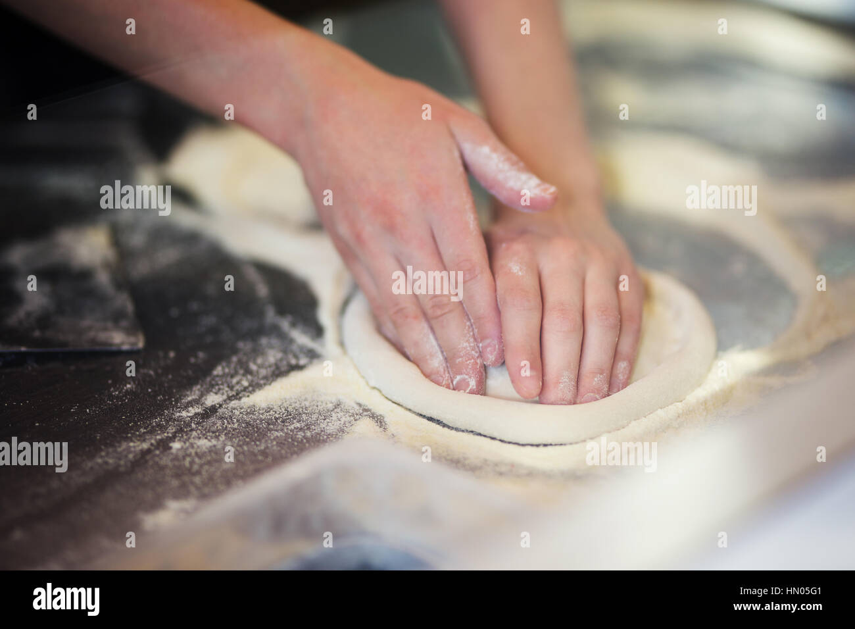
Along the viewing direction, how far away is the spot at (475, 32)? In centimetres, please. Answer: Close to 74.2 cm.
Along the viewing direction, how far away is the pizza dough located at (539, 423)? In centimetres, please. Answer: Close to 55.4 cm.
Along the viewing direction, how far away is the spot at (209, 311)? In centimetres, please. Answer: Close to 65.2 cm.
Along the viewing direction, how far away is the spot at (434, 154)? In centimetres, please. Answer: Close to 59.6 cm.
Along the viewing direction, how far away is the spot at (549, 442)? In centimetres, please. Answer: Close to 55.1 cm.
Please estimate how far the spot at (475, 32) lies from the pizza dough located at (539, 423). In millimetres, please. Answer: They're about 313 mm apart.
